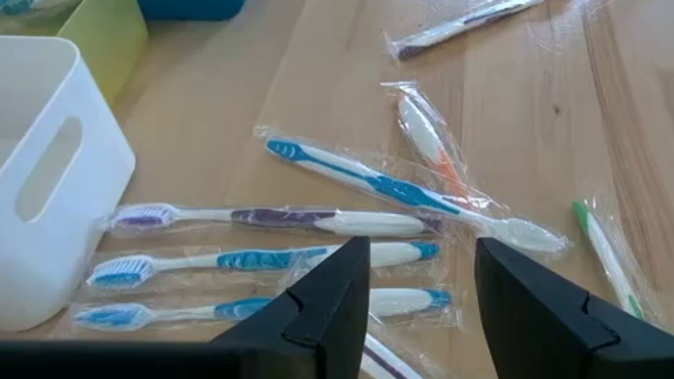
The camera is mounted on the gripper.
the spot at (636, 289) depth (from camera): 8.6 in
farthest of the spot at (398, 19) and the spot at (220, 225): the spot at (398, 19)
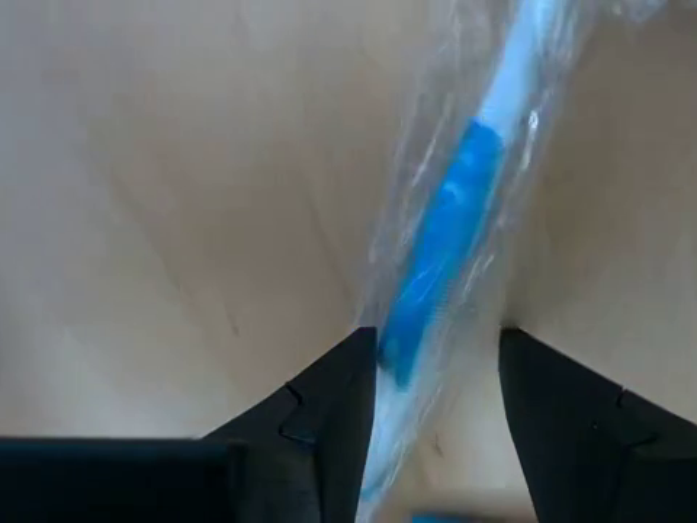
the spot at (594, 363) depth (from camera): 4.0 in
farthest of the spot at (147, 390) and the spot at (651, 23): the spot at (147, 390)
